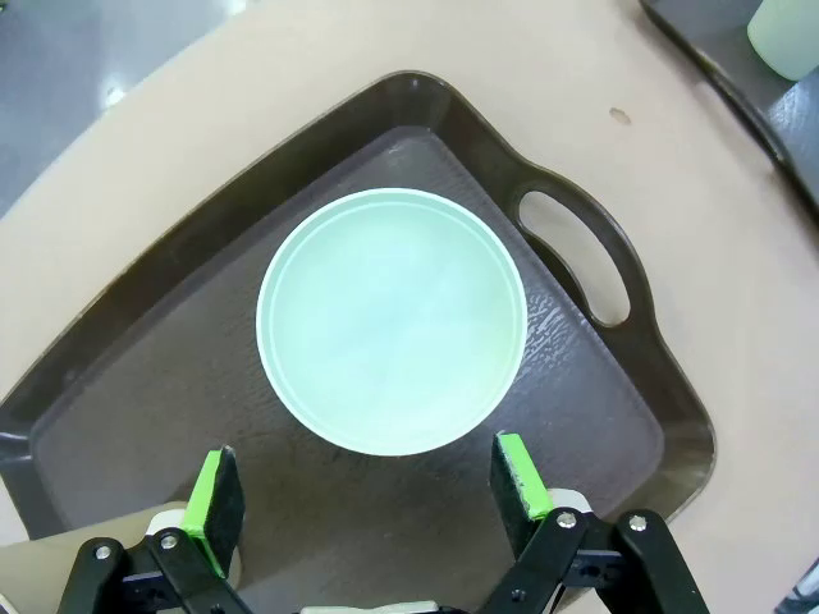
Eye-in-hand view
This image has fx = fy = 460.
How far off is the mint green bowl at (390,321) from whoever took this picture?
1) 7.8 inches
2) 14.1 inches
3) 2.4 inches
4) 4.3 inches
1) 7.8 inches
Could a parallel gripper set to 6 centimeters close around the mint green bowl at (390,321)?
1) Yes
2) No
2) No
